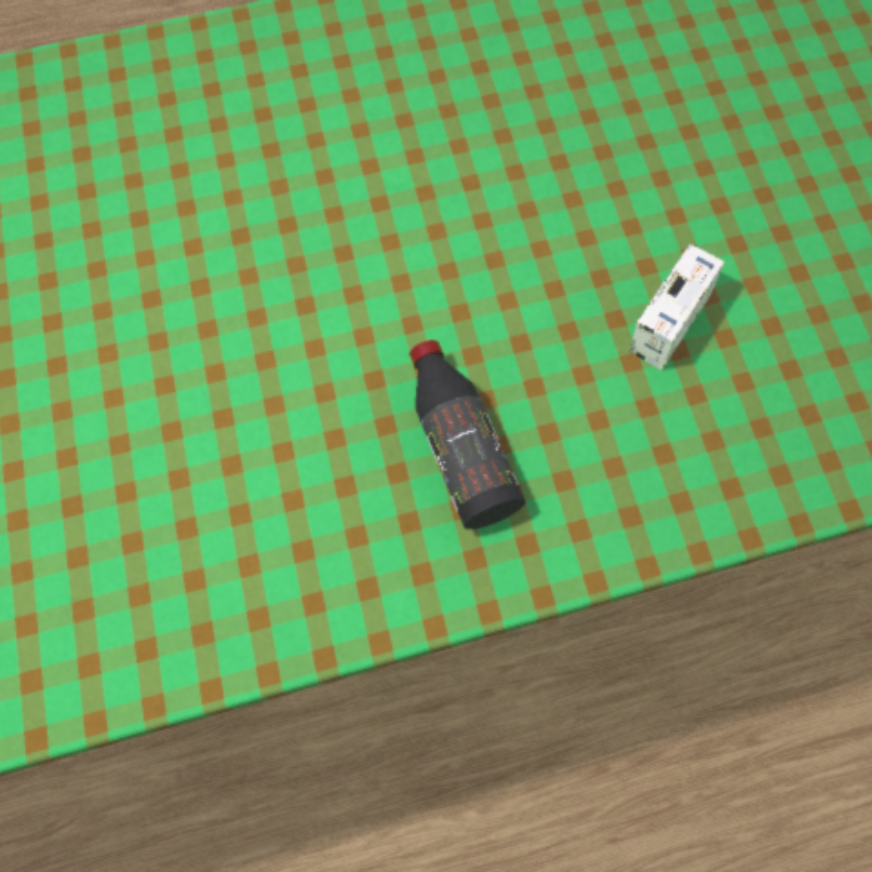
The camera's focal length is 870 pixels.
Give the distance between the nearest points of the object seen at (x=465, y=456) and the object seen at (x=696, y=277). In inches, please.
6.1

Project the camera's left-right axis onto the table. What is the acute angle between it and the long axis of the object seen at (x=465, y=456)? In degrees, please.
69

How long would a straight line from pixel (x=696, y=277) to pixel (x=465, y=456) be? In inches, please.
10.6

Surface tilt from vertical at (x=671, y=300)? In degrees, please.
90

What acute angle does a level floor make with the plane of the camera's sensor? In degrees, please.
21

